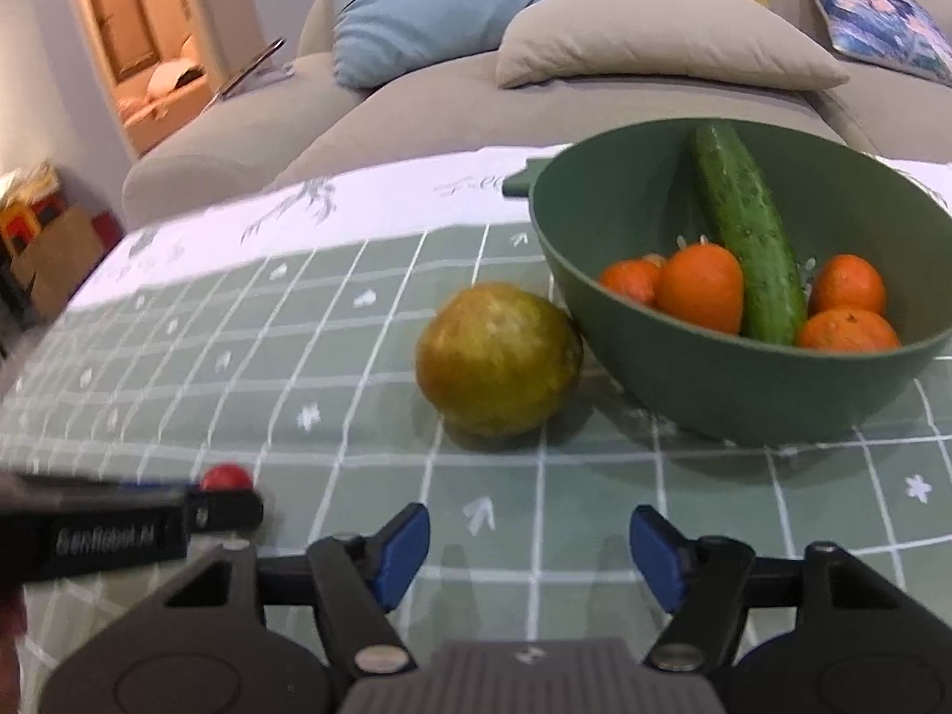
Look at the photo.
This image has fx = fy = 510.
<question>A box must be placed so both the cucumber and the large yellow-green fruit at (498, 358) are to its left in the image. Which one should it sit just beside, the large yellow-green fruit at (498, 358) or the cucumber?</question>
<answer>the cucumber</answer>
<question>If the cucumber were turned to face away from the large yellow-green fruit at (498, 358), which way would it face in the image, left or right?</question>
<answer>right</answer>
